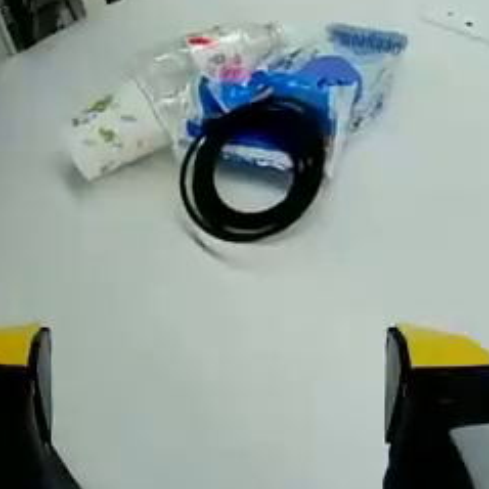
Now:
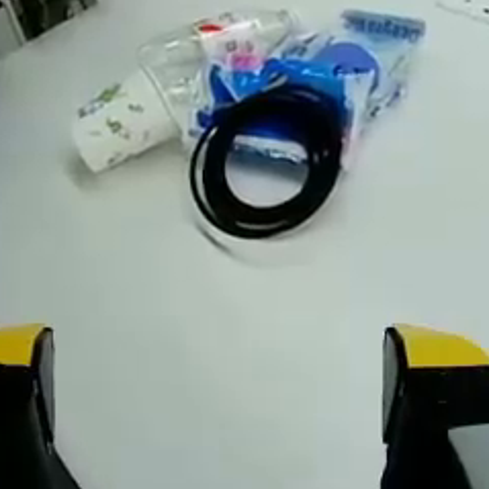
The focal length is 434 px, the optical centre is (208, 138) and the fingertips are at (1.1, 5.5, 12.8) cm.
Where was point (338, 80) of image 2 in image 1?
[322, 92]
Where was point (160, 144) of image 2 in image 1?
[152, 152]
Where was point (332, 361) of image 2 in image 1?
[321, 359]
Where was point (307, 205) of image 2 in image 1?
[293, 211]
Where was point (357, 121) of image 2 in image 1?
[340, 132]
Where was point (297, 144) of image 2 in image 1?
[283, 153]
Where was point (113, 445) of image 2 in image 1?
[110, 443]
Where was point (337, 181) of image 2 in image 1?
[321, 188]
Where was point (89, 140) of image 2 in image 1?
[82, 148]
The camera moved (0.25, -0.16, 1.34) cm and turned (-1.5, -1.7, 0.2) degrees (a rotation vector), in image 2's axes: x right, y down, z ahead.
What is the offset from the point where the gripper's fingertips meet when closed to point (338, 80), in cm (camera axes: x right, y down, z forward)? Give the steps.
Same point in image 1: (322, 92)
Lens distortion: small
Without the rotation = (322, 92) rotated by (1.5, 1.7, -0.2) degrees = (336, 80)
Shift in x = 336 - 338 = -2 px, too small to triangulate
Estimated depth ~ 31.6 cm
Right of the camera ~ 9.9 cm
Down from the camera ~ -4.4 cm
From the fingertips = (right, down, depth) - fingertips = (9.9, -4.4, 31.6) - (1.1, 5.5, 12.8) = (8.8, -9.9, 18.8) cm
Between the fingers? no
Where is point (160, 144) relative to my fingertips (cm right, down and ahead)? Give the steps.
Same point in image 1: (152, 152)
Lens distortion: small
Without the rotation = (152, 152) rotated by (1.5, 1.7, -0.2) degrees = (165, 141)
Shift in x = 165 - 160 = 5 px, too small to triangulate
Estimated depth ~ 38.0 cm
Right of the camera = (x - centre x) * depth / focal length = (160 - 208) * 38.0 / 434 = -4.2 cm
Down from the camera = (y - centre y) * depth / focal length = (144 - 138) * 38.0 / 434 = 0.5 cm
From the fingertips = (right, down, depth) - fingertips = (-4.2, 0.5, 38.0) - (1.1, 5.5, 12.8) = (-5.3, -5.0, 25.2) cm
Between the fingers? no
